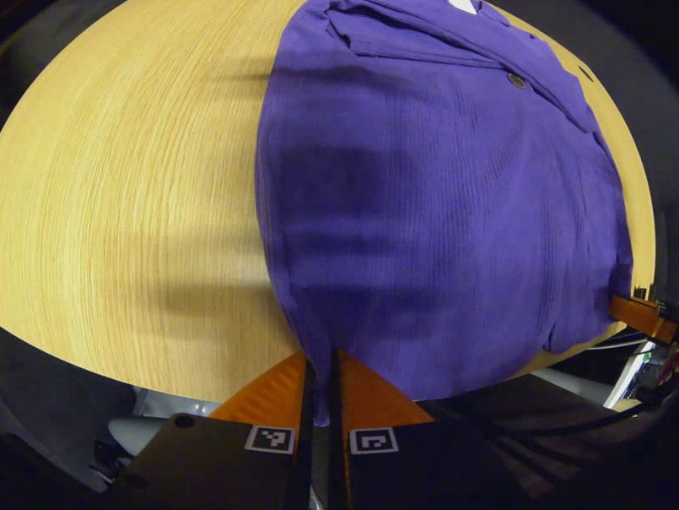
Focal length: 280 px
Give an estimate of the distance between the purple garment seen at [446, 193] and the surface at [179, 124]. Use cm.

Just about 18.3 cm.

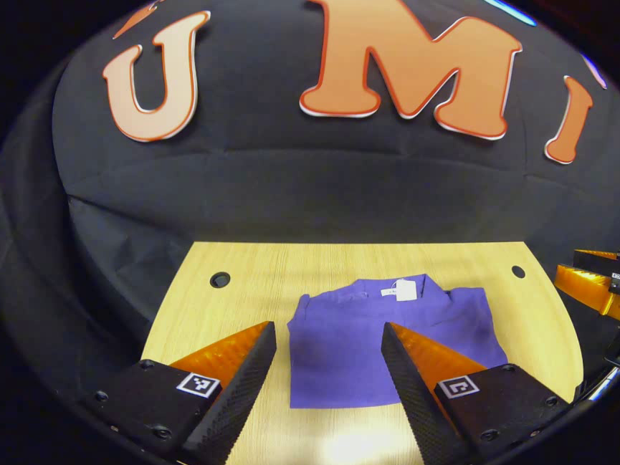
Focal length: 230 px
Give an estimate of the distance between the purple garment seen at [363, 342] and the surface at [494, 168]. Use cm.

Just about 52.0 cm.

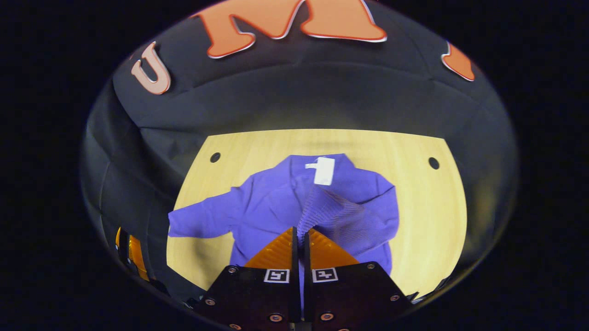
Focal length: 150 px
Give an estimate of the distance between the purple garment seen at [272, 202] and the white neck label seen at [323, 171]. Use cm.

Just about 17.7 cm.

